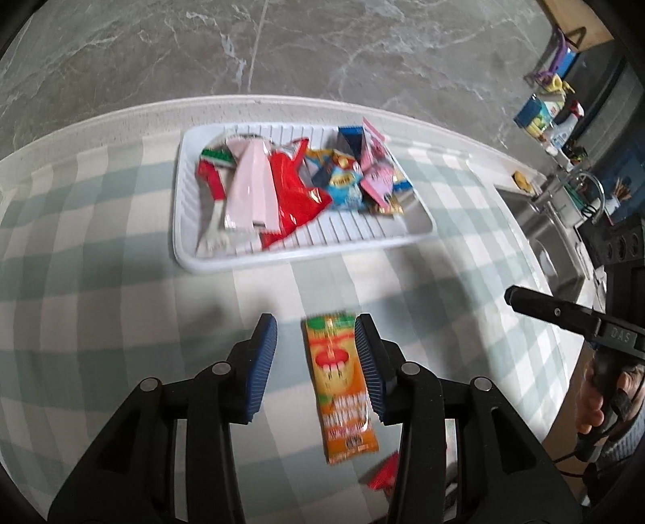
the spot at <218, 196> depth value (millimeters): 190
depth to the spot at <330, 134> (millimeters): 322
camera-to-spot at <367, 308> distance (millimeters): 229
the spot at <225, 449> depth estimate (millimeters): 47
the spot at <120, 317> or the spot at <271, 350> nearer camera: spot at <271, 350>
